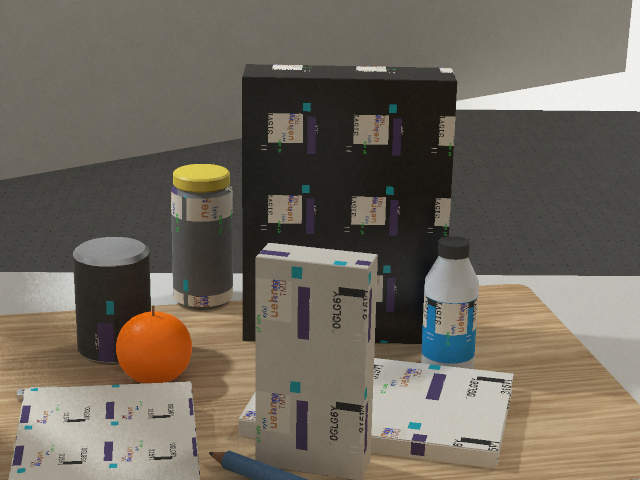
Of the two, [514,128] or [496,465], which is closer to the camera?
[496,465]

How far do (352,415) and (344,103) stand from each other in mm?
334

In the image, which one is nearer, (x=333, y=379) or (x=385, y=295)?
(x=333, y=379)

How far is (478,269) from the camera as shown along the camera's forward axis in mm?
3900

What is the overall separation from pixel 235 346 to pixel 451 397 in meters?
0.249

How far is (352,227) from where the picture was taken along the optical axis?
1285mm

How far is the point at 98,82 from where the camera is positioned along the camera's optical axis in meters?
4.785

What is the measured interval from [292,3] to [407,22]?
0.629m

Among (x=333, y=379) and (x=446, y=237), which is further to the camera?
(x=446, y=237)

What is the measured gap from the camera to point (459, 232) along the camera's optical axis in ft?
13.822

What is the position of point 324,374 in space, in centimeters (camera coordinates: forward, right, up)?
(104.5, 0.4, -10.9)

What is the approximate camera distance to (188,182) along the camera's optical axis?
1353 mm

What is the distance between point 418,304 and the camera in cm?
131.3

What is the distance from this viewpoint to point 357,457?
1.062 meters

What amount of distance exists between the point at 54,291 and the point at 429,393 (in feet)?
1.581

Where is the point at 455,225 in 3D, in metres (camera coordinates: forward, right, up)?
(4.278, 0.449, 0.048)

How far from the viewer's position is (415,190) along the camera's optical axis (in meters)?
1.272

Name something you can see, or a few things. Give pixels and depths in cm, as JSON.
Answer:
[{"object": "box", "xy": [315, 359], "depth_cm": 104.2}, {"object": "jar", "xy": [202, 236], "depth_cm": 136.8}]
